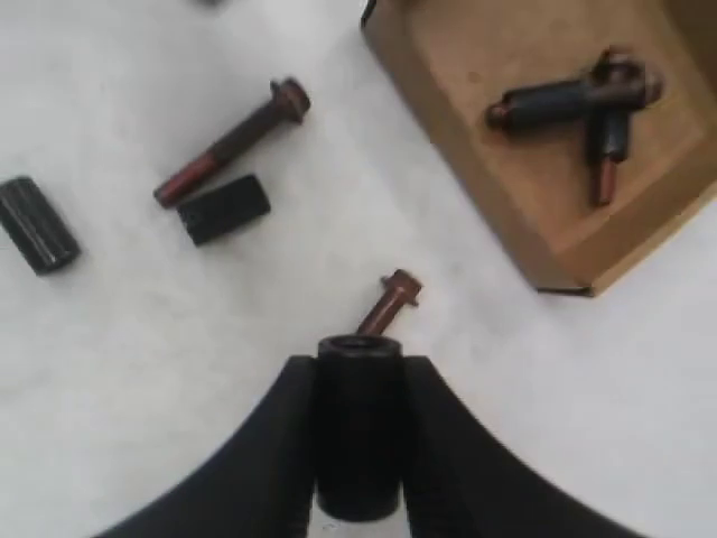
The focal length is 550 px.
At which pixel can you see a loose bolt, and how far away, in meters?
(389, 302), 0.237 meters

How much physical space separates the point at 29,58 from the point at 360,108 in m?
0.134

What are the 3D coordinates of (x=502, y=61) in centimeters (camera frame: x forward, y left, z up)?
(26.7, -7.0, 8.9)

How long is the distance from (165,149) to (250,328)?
82 millimetres

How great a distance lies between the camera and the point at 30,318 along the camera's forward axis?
0.213m

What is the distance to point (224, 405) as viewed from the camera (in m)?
0.228

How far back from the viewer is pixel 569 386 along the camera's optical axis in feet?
0.879

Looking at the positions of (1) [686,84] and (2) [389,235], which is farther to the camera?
(1) [686,84]

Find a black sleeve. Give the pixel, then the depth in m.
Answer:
(359, 393), 0.106 m

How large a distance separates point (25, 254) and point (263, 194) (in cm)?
9.0

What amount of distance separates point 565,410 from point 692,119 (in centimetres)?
16.7

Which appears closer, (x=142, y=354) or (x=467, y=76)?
(x=142, y=354)

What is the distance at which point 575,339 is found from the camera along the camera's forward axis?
0.887 ft

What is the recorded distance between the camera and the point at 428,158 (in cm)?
25.7

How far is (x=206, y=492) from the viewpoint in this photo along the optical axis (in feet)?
0.226

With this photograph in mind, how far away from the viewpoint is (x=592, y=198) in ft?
0.896

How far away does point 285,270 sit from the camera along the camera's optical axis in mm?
238

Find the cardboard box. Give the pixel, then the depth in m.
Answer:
(538, 241), 0.235 m

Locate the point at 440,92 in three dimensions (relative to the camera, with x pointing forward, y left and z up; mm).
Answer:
(225, -34, 62)

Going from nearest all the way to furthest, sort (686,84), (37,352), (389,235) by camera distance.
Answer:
(37,352) → (389,235) → (686,84)
